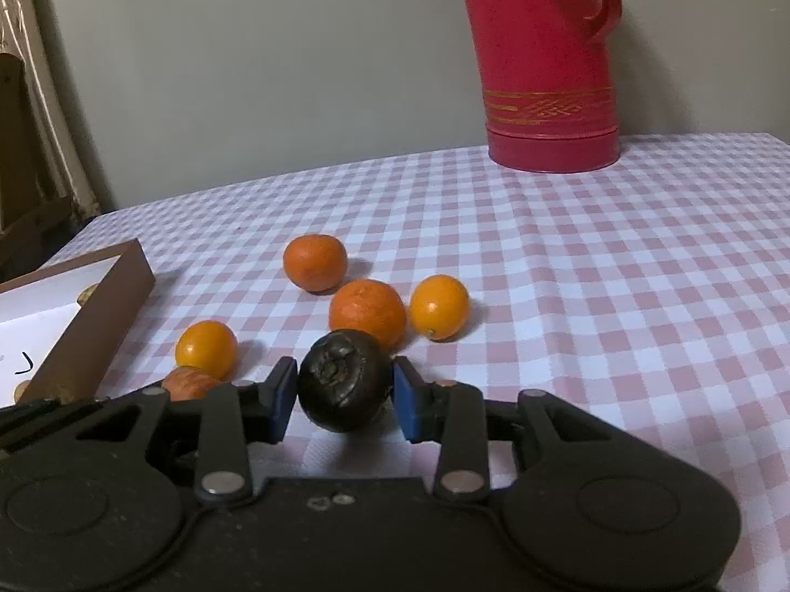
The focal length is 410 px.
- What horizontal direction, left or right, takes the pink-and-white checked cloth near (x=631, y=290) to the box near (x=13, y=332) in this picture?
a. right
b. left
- b.
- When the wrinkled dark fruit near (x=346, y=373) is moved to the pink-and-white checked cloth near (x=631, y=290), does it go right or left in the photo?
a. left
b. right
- b.
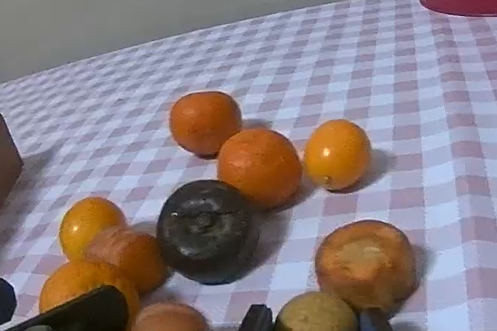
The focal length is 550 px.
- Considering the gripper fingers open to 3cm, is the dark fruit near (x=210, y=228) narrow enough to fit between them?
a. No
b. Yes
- a.
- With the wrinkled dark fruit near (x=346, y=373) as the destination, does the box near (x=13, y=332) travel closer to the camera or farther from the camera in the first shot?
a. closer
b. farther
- a.
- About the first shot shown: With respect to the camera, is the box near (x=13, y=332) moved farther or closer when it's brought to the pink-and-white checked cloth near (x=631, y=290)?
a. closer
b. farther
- a.
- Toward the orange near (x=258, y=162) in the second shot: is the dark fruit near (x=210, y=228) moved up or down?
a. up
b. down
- a.
